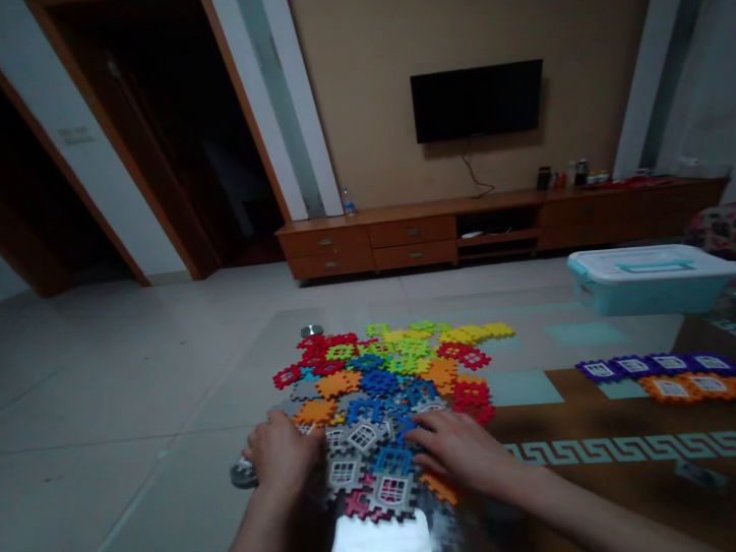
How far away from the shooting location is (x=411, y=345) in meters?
0.611

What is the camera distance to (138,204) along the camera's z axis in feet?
7.670

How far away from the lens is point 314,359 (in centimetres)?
61.6

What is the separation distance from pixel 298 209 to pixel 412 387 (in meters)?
1.970

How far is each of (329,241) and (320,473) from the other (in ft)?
5.390

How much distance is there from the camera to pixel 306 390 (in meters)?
0.525

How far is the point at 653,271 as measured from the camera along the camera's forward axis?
0.600 metres

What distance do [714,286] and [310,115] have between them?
80.50 inches

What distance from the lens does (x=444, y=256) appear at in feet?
6.503

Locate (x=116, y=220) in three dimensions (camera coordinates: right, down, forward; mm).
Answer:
(-1825, -535, 2451)

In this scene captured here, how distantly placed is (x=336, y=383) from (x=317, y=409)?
0.201ft

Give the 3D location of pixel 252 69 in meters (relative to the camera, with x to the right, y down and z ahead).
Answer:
(-0.582, -1.391, 1.719)

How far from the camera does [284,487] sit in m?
0.305

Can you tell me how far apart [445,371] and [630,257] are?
53.1 cm

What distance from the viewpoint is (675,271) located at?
58.9cm

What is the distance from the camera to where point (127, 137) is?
6.774ft

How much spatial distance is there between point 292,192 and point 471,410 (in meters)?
2.045

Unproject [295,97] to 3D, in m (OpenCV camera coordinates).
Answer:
(-0.390, -1.284, 1.821)
